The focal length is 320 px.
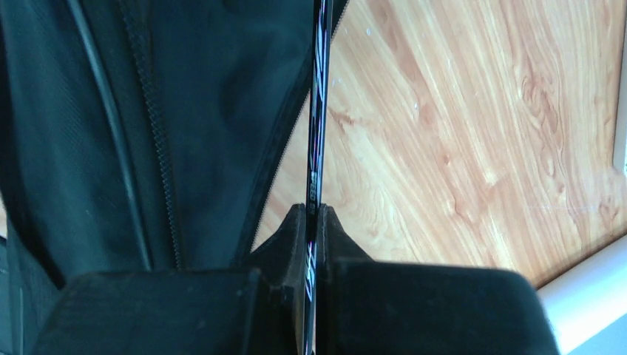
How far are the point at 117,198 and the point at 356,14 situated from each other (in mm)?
188

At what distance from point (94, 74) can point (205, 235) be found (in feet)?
0.383

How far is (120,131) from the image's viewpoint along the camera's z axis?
0.177 meters

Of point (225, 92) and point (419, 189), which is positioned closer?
point (225, 92)

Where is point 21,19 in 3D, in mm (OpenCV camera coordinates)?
(-137, -74, 149)

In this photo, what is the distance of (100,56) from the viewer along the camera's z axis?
161 mm

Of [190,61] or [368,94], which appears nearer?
[190,61]

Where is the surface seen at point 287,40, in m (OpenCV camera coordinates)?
(-0.014, -0.081, 0.189)

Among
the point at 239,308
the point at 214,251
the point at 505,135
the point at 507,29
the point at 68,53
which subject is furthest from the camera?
the point at 505,135

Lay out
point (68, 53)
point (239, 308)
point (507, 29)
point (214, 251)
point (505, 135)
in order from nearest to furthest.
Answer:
point (239, 308) < point (68, 53) < point (214, 251) < point (507, 29) < point (505, 135)

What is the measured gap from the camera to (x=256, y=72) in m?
0.192

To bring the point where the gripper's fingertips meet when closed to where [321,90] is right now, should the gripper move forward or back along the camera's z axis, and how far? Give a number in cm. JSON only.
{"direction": "back", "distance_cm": 2.9}

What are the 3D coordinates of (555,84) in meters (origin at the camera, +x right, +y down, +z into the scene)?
(0.226, -0.084, 0.289)

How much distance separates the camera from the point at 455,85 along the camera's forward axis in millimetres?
251

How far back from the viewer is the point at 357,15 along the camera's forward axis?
0.204 m

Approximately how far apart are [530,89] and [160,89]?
0.986 feet

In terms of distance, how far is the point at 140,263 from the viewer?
211 millimetres

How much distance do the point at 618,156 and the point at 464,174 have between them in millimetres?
221

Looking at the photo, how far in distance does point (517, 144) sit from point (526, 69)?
2.74 inches

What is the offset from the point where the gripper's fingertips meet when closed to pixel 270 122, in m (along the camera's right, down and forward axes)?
(-0.020, -0.053, 0.057)

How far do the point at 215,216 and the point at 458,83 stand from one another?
0.211m

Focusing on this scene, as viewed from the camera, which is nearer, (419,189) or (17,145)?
(17,145)

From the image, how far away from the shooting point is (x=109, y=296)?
0.106 ft

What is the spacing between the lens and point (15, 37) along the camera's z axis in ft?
0.496

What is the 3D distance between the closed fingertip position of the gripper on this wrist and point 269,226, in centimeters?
9.6

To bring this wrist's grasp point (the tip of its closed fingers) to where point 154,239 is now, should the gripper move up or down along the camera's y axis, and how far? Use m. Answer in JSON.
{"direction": "down", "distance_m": 0.024}

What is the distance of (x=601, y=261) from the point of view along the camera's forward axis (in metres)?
0.411
